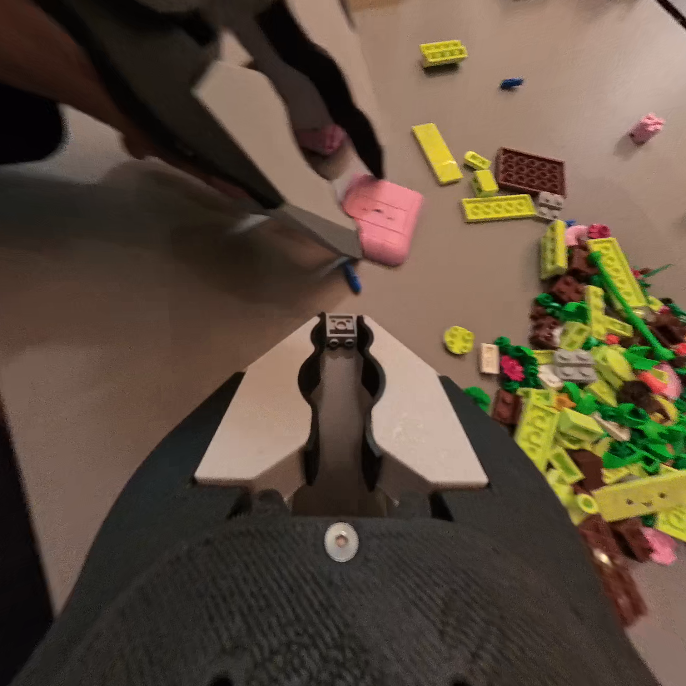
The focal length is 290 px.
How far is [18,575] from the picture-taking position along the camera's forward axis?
12.1 centimetres

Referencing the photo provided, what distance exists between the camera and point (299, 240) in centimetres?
16.9

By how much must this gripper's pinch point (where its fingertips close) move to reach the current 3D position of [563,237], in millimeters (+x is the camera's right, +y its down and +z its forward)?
(132, -49, 19)

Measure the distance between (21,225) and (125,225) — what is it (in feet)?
0.166

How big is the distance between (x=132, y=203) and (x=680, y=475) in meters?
0.317

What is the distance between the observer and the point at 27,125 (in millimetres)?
134

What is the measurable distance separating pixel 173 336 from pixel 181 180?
97 millimetres

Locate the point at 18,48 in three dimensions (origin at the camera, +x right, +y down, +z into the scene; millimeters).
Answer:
(-94, -85, 83)

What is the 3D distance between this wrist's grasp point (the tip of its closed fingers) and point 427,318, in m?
0.049

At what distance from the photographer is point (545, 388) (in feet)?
0.501

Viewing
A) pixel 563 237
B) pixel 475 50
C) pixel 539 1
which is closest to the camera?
pixel 563 237

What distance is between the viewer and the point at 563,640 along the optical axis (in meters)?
0.040

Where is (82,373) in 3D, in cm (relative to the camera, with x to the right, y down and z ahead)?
(-12.5, 1.5, 13.8)

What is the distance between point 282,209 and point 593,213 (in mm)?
217

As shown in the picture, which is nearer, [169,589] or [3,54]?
[169,589]

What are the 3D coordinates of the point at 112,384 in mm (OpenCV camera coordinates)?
(-110, 20, 138)

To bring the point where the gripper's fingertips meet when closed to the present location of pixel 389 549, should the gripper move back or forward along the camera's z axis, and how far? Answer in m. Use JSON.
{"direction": "back", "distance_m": 0.104}

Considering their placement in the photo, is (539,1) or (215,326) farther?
(539,1)

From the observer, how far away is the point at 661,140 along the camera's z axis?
0.225 m

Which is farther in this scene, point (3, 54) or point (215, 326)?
point (215, 326)

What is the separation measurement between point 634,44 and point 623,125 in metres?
0.106

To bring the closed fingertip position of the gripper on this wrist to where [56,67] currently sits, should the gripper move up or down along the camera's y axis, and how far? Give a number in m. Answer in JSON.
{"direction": "up", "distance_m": 0.068}

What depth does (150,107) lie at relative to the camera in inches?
3.00

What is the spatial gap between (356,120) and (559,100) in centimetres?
20.0

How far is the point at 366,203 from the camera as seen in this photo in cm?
16.7

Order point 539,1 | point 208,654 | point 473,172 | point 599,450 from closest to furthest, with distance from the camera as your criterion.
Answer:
point 208,654 < point 599,450 < point 473,172 < point 539,1

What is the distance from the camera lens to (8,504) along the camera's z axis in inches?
4.97
